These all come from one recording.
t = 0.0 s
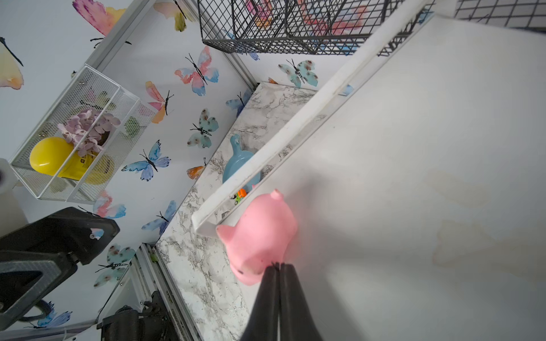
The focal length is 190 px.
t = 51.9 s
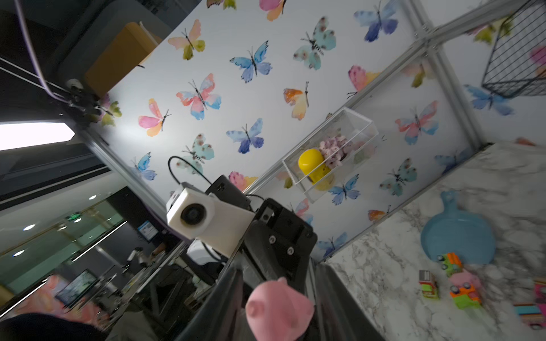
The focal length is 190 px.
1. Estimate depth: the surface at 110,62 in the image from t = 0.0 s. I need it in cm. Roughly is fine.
51
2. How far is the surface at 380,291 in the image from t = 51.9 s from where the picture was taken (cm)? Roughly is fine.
52
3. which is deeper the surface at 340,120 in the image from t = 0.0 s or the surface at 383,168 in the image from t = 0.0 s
surface at 340,120 in the image from t = 0.0 s
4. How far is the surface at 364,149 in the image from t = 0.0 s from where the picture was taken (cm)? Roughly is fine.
11
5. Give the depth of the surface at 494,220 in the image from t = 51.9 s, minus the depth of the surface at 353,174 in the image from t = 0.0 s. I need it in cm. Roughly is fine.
36
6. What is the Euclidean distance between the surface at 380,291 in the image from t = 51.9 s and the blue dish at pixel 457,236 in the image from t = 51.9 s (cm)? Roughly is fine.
24
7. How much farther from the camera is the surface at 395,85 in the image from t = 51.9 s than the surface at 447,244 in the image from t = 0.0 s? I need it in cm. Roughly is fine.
57
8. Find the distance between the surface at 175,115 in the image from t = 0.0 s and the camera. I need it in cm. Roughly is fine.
67
